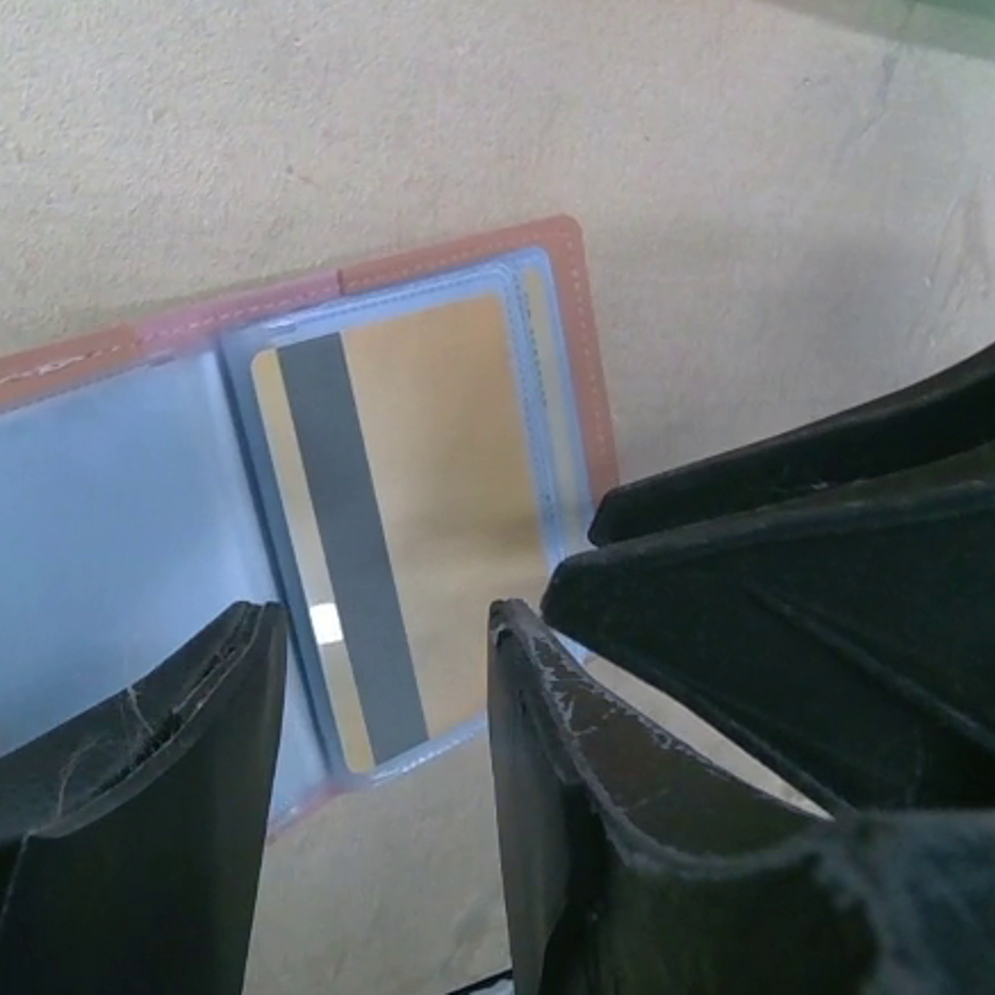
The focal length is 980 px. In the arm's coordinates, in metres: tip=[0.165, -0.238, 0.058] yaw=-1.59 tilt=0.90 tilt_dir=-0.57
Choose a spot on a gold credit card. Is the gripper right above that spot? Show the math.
Gold credit card: at (438, 481)
Spot straight below the gripper: (257, 568)
Offset right in the image ~ 0.038 m
Offset up in the image ~ 0.015 m
Image right, in the arm's axes = (cos(yaw), sin(yaw)) = (cos(-1.59), sin(-1.59)) = (-0.019, -1.000)
Image up, in the arm's axes = (-sin(yaw), cos(yaw)) = (1.000, -0.019)
Move = offset right * image right + offset up * image up = 0.038 * (-0.019, -1.000) + 0.015 * (1.000, -0.019) = (0.014, -0.038) m
Goal = tip + move = (0.165, -0.238) + (0.014, -0.038) = (0.179, -0.276) m
Length of the move = sqrt(0.014**2 + (-0.038)**2) = 0.040 m
Lined up (within 0.02 m)? 0.040 >= 0.02, so no
